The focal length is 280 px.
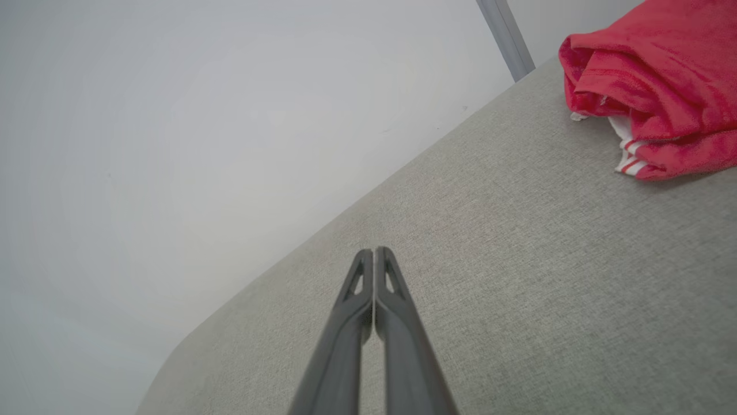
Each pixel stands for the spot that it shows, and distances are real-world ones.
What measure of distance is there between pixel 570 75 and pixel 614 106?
0.174ft

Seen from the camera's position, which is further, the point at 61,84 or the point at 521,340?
the point at 61,84

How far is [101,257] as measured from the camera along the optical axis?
669 mm

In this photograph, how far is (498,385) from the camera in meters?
0.156

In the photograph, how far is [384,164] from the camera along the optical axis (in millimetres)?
625

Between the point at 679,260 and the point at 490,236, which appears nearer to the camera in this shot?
the point at 679,260

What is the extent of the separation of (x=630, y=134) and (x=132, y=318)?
40.98 inches

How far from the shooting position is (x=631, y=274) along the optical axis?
14.7 centimetres

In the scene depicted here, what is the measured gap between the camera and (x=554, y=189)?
21.3cm

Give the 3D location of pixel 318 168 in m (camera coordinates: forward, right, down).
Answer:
(0.620, -0.110, -0.085)

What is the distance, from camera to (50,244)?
63.0 cm

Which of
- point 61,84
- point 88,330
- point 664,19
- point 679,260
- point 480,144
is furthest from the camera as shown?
point 88,330

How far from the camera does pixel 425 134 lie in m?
0.598

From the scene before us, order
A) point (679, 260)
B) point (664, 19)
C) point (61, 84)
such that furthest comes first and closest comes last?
point (61, 84) > point (664, 19) > point (679, 260)

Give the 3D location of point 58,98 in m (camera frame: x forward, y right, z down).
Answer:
(0.474, -0.549, -0.194)

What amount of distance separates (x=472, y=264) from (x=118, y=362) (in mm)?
1073

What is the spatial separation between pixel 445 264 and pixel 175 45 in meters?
0.563

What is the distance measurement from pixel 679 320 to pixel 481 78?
0.528m

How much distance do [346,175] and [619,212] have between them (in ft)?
1.669

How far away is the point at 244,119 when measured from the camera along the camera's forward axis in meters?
0.559

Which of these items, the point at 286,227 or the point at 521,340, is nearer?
the point at 521,340

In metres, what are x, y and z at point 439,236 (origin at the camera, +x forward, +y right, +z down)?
(0.258, 0.063, 0.026)

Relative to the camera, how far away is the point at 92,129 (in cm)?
51.9
